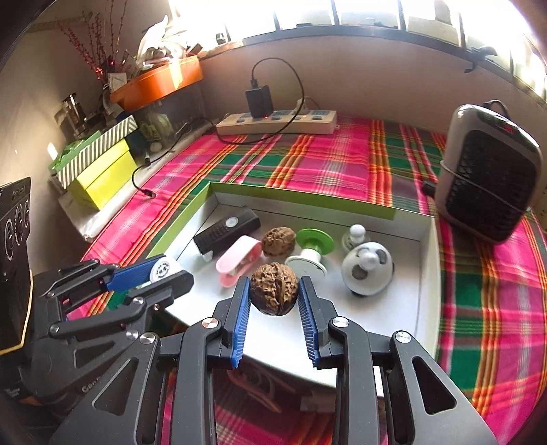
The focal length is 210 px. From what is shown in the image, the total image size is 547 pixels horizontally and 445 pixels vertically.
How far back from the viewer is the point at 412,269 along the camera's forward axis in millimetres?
152

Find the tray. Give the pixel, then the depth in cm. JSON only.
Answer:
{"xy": [424, 274], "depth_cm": 13.8}

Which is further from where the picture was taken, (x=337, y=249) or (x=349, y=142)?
(x=349, y=142)

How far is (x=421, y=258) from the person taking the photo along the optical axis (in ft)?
0.498

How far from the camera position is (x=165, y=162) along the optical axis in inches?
16.06

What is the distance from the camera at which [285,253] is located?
0.576 feet

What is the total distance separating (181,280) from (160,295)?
2.0 centimetres

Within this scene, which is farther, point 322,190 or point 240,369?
point 322,190

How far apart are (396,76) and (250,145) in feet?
1.111

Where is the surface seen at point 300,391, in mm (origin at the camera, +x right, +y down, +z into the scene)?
(19, 105, 106)

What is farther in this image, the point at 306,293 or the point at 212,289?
the point at 212,289

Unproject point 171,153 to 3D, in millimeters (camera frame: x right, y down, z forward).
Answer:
(-239, -180, 439)

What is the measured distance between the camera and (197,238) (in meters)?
0.193

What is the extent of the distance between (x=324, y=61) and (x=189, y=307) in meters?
0.488

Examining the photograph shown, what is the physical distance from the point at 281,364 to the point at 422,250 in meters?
0.153

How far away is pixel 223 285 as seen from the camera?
172 mm

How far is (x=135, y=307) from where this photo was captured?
9.6cm

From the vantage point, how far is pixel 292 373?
0.317 ft
